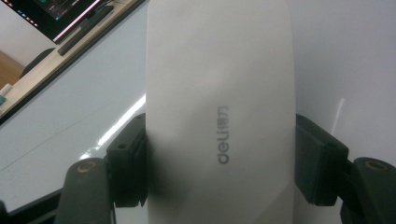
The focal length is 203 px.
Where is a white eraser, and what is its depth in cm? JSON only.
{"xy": [219, 93], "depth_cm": 8.7}
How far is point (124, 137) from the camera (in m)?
0.08
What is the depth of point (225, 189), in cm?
8.4
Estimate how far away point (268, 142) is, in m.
0.09
